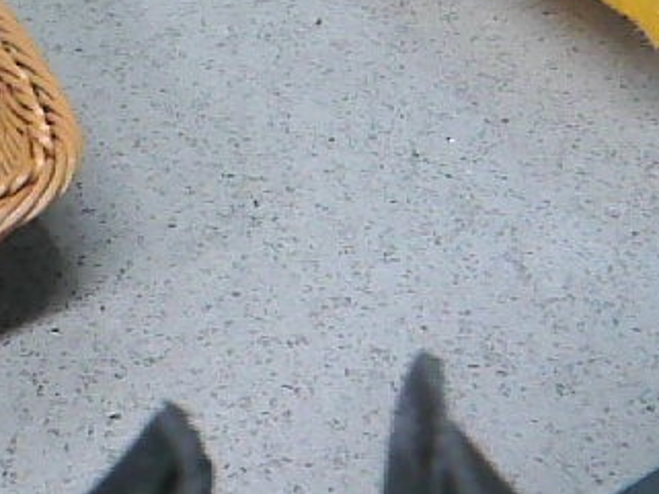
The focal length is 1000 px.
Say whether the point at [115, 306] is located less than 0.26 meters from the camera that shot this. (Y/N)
N.

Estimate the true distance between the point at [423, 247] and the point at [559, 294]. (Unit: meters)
Somewhere around 0.051 meters.

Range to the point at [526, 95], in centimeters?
Looks like 42.6 centimeters.

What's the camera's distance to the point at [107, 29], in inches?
17.4 inches from the camera.

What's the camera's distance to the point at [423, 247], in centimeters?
Depth: 36.7 centimeters.

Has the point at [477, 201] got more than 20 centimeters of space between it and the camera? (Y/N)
Y.

